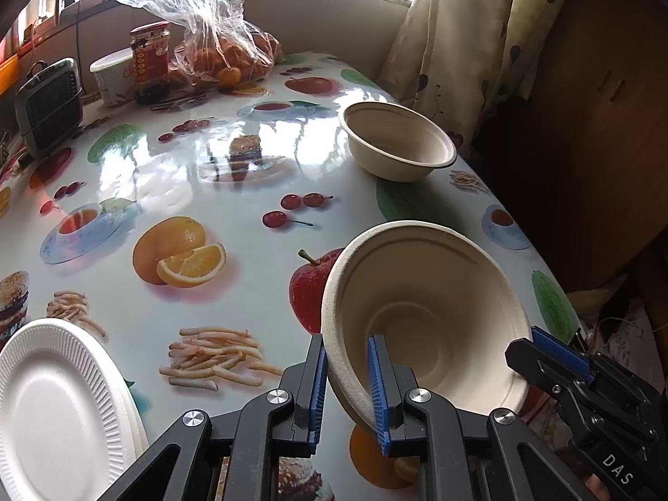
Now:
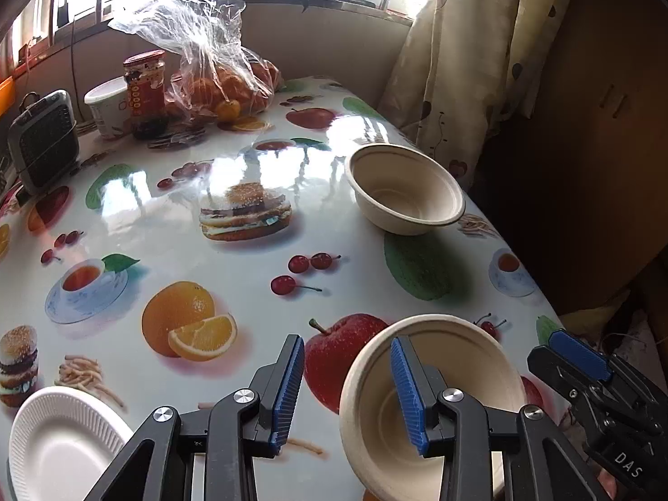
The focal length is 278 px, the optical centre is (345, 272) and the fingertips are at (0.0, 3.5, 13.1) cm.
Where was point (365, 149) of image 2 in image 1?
[359, 104]
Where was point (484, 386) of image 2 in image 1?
[484, 312]
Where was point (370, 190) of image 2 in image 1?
[363, 137]
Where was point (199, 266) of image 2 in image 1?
[193, 203]
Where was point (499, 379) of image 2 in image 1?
[500, 306]
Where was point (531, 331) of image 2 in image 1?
[527, 282]
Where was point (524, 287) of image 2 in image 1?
[518, 241]
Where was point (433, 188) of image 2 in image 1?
[425, 141]
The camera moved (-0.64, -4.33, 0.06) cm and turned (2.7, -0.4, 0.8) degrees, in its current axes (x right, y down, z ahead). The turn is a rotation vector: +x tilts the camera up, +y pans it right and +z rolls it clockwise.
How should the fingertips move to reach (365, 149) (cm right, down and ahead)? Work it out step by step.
Same point in image 1: (359, 104)
Lens distortion: too large to triangulate
Depth by eye: about 28.3 cm
Right of the camera: about 2.2 cm
Down from the camera: about -13.5 cm
Offset = (right, down, depth) - fingertips = (2.2, -13.5, 28.3) - (0.0, 3.5, 13.1) = (2.2, -17.0, 15.2) cm
Would closing now pinch that exact spot? no
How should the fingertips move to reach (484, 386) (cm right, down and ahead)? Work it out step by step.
Same point in image 1: (484, 312)
Lens distortion: too large to triangulate
Depth by eye: about 17.2 cm
Right of the camera: about 10.1 cm
Down from the camera: about 8.3 cm
Offset = (right, down, depth) - fingertips = (10.1, 8.3, 17.2) - (0.0, 3.5, 13.1) = (10.1, 4.8, 4.1) cm
Would closing now pinch that exact spot? no
